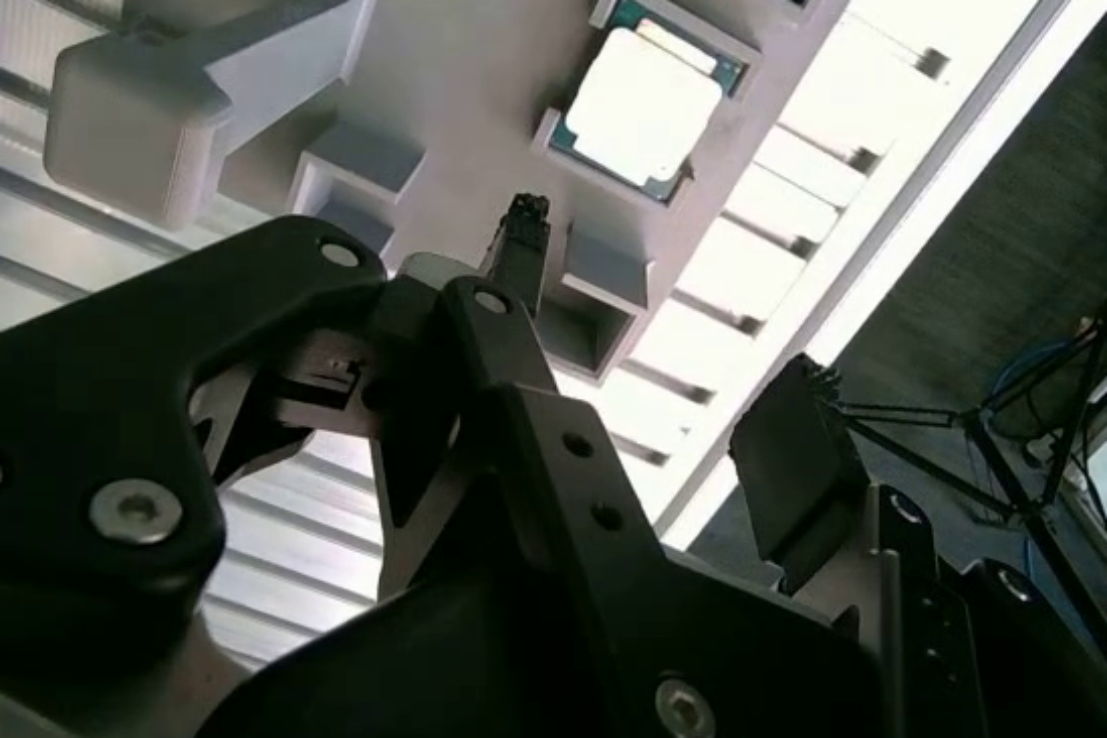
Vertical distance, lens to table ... 29 cm
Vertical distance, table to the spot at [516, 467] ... 23 cm
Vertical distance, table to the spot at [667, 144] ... 2 cm
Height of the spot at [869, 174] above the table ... 0 cm
